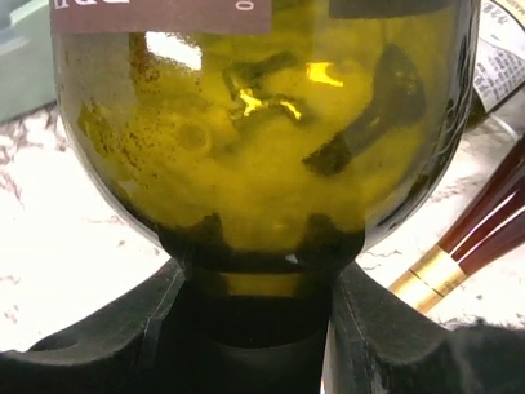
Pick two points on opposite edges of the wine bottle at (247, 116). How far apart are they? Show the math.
Actual size: about 7.7 cm
Endpoints: (63, 116), (465, 116)
Size in pixels = 465 - 63 = 402 px
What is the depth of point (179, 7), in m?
0.073
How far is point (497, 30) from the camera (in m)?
0.310
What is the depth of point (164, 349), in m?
0.087
